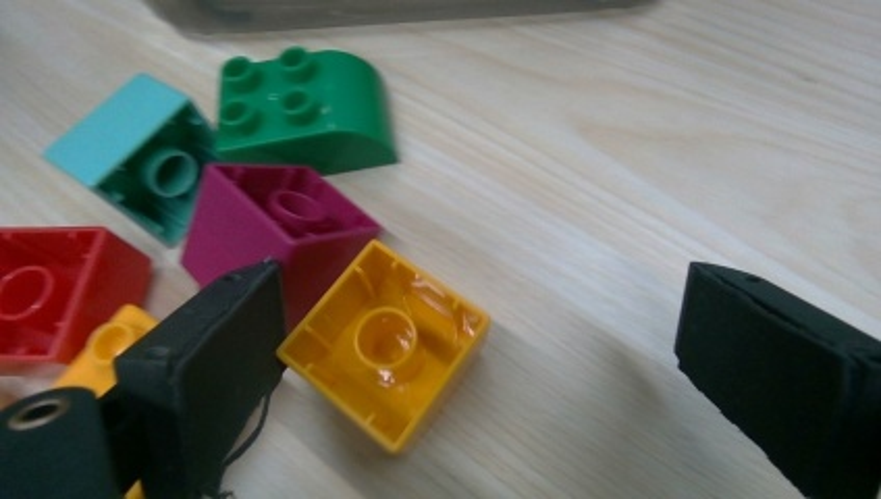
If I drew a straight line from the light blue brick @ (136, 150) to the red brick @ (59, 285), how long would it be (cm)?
~3.6 cm
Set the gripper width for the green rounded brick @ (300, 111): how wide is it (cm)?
I'd estimate 3.1 cm.
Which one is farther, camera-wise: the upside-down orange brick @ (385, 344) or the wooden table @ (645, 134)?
The wooden table, it's more distant.
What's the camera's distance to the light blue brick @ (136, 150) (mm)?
Its depth is about 108 mm.
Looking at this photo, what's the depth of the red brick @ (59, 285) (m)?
The camera is 0.104 m from the red brick @ (59, 285).
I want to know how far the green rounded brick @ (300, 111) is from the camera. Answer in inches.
I'd say 4.7 in.
